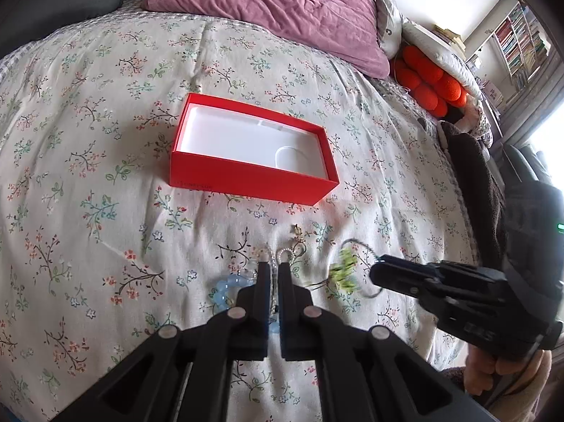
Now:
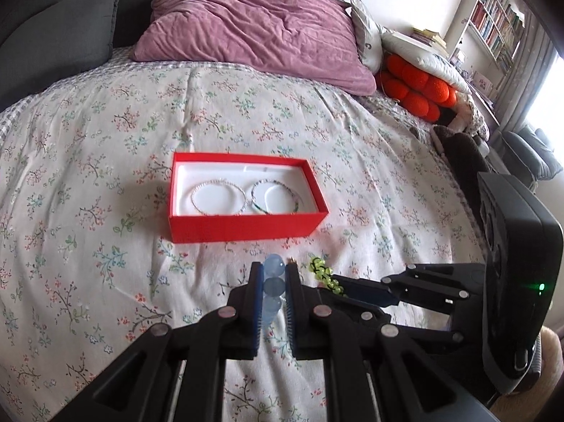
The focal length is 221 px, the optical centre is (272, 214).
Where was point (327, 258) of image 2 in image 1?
[331, 230]
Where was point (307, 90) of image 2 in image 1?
[323, 61]
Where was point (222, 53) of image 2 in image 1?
[240, 12]
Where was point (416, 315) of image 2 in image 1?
[407, 300]
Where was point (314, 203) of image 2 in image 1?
[324, 171]
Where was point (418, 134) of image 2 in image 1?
[425, 125]
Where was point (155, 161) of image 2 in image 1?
[159, 108]
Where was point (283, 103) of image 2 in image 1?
[298, 69]
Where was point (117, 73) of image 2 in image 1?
[126, 20]
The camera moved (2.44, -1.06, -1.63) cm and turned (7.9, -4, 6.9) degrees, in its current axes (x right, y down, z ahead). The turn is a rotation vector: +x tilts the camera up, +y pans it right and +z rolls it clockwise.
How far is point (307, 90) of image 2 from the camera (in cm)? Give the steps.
Same point in image 1: (323, 61)
Lens distortion: too large to triangulate
Depth by eye: about 49.5 cm
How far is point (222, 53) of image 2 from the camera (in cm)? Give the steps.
Same point in image 1: (240, 12)
Lens distortion: too large to triangulate
Depth by eye: about 47.9 cm
